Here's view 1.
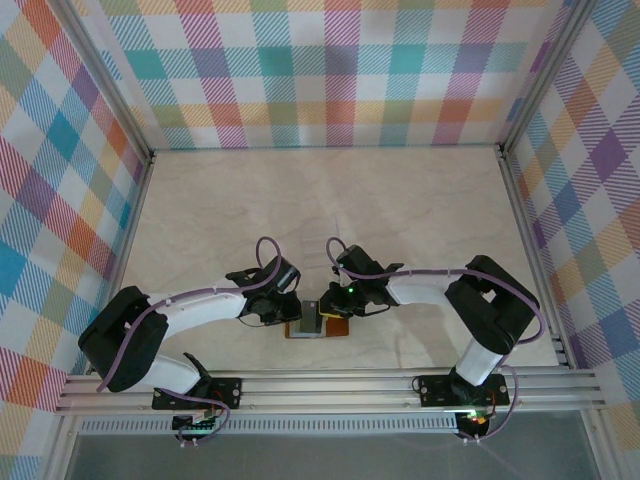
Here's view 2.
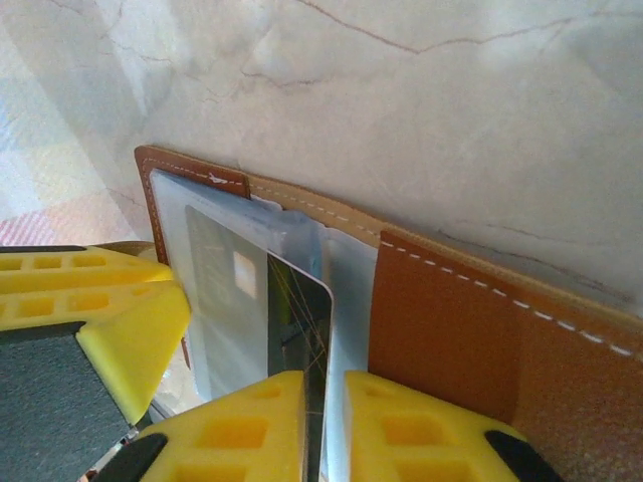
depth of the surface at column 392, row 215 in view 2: 7.9 centimeters
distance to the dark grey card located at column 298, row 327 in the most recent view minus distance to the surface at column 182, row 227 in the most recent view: -2.8 centimeters
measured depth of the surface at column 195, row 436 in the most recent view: 6.4 centimeters
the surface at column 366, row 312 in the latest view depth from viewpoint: 9.0 centimeters
